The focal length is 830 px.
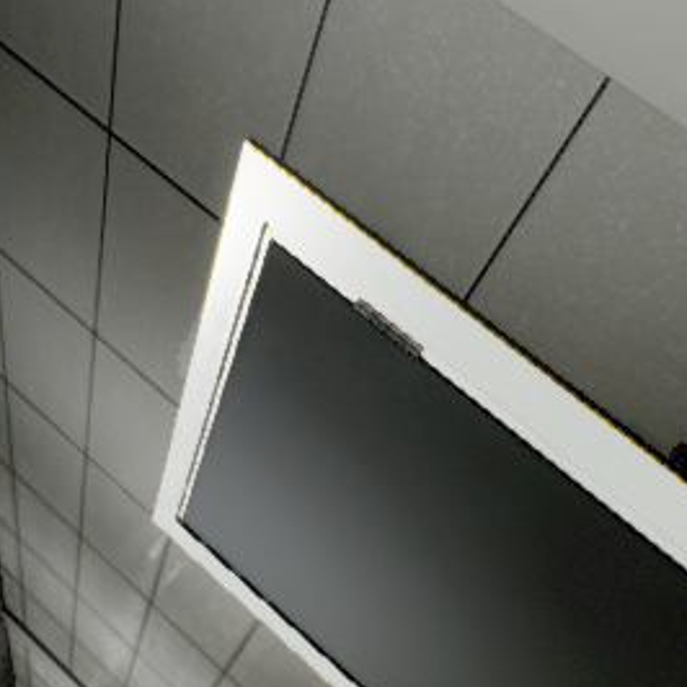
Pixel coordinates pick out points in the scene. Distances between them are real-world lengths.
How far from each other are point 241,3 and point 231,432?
1238mm

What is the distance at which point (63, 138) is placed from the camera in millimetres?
2219

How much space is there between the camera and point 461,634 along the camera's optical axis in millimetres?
2299

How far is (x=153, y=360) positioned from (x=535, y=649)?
1.39m

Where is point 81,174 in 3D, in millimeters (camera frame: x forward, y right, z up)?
(2256, -720, 445)

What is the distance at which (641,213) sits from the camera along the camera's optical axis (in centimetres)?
139

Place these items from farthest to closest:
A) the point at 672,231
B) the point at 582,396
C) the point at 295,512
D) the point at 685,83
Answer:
the point at 295,512, the point at 582,396, the point at 672,231, the point at 685,83

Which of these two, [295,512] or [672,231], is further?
[295,512]

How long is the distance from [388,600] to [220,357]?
35.1 inches

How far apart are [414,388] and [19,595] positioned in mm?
4560

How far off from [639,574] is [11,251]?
7.03 ft

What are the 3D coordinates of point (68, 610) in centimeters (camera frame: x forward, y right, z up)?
(481, -171, -167)

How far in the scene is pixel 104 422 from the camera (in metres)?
3.02

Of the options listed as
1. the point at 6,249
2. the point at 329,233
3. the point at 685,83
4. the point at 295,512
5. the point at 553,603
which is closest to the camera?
the point at 685,83

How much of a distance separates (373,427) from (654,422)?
689 mm

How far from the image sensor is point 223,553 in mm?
2969

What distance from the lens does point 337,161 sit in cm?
171

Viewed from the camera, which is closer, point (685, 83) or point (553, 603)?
point (685, 83)

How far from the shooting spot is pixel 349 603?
8.50 feet

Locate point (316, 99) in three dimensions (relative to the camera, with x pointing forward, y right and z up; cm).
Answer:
(166, -6, 45)

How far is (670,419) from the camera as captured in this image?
155 cm

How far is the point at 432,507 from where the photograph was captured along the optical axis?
2075mm
